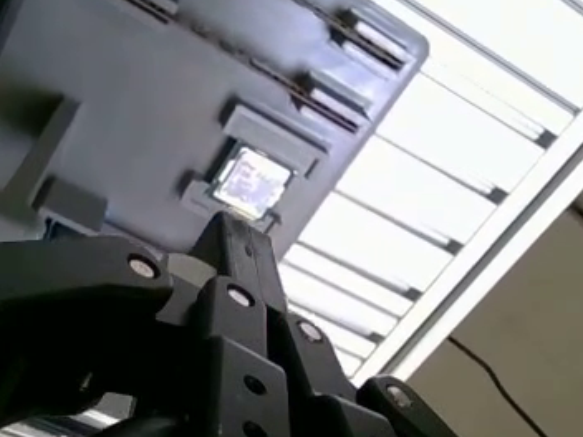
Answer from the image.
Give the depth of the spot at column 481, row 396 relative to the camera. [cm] The distance between the lens and the spot at column 481, row 396 is 158.7 centimetres.
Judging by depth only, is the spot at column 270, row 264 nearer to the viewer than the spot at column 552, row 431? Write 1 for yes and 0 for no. 1
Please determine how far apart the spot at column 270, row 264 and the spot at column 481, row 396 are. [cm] The estimated distance from the spot at column 481, row 396 to the spot at column 270, row 264 is 156.2 centimetres.
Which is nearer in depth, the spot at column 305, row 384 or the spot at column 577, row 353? Comparing the spot at column 305, row 384 and the spot at column 577, row 353, the smaller distance from the camera belongs to the spot at column 305, row 384.
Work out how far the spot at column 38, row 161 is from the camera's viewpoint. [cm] The distance from the camera to the spot at column 38, row 161 is 26.3 centimetres.
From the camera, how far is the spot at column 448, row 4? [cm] From the viewpoint of this photo, the spot at column 448, row 4 is 34.4 centimetres away.
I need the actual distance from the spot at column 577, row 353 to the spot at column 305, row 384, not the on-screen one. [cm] The direct distance between the spot at column 577, row 353 and the spot at column 305, row 384 works out to 161.4 centimetres.
